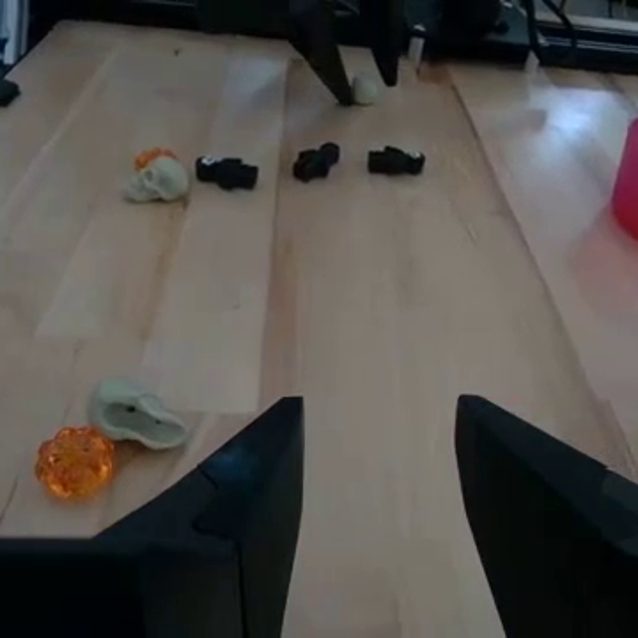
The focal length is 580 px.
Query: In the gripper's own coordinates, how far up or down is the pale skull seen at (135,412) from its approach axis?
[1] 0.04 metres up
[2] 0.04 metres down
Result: [2]
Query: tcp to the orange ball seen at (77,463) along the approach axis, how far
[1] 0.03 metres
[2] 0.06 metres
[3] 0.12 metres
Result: [2]
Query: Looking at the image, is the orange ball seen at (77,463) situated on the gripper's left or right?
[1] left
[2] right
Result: [1]
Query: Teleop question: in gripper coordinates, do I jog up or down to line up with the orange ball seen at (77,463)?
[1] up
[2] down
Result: [2]
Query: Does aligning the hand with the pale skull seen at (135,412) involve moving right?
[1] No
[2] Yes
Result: [1]
